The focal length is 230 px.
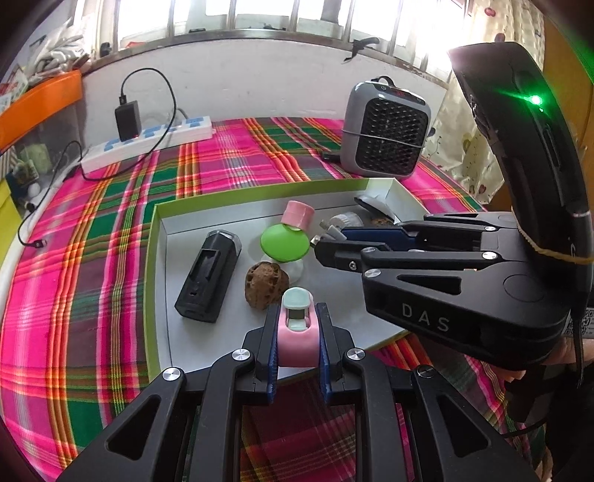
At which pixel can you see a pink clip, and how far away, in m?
(298,334), 0.095 m

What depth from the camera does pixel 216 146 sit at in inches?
12.40

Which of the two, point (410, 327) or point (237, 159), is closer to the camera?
point (410, 327)

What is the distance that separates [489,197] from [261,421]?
94.1 cm

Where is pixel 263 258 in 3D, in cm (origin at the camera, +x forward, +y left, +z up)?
(17.1, 2.5, -0.5)

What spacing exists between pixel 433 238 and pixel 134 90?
60.0 centimetres

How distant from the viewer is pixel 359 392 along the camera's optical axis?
0.208 feet

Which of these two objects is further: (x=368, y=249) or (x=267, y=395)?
(x=368, y=249)

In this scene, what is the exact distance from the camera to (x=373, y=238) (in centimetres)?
14.8

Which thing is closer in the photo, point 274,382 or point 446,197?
point 274,382

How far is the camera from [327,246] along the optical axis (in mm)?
145

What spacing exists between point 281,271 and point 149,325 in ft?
0.283

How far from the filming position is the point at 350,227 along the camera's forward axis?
6.46 inches

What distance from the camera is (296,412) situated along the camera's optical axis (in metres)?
0.108

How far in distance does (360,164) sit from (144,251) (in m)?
0.262

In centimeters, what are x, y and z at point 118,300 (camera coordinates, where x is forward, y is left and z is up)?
(13.4, 13.6, -3.7)

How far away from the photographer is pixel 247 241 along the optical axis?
7.36 inches

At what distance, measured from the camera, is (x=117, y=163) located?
272 millimetres
